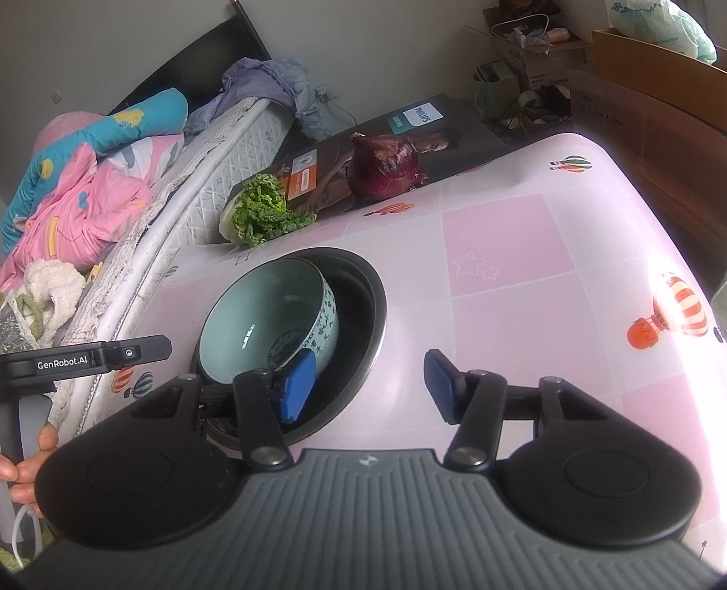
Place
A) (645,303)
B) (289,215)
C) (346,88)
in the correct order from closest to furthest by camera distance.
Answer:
(645,303) → (289,215) → (346,88)

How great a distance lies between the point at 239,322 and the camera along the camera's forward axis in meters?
0.269

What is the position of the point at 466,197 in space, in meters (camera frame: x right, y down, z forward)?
(0.097, -0.079, 0.321)

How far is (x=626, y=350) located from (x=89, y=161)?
42.72 inches

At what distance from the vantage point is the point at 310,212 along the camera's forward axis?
0.527m

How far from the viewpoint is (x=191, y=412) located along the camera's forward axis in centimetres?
6.9

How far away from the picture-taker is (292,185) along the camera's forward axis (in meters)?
0.621

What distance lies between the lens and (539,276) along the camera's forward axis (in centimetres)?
23.0

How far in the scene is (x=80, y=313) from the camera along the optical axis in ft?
1.450

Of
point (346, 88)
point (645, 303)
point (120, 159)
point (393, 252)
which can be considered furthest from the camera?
point (346, 88)

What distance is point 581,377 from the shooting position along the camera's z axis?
0.560ft

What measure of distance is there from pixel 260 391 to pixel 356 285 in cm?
16.4

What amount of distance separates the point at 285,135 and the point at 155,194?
0.735m

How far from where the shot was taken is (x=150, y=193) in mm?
756

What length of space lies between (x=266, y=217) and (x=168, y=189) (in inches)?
16.07

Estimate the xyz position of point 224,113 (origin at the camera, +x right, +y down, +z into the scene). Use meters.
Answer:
(-0.541, -0.617, 1.092)

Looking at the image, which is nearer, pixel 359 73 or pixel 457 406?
pixel 457 406

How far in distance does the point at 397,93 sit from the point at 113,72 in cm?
166.9

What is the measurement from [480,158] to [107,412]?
62.7 cm

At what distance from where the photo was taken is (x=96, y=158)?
2.368 feet

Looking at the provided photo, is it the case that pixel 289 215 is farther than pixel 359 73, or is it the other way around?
pixel 359 73

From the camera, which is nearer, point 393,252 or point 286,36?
point 393,252

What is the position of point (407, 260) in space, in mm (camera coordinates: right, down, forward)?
(34, -15, 295)
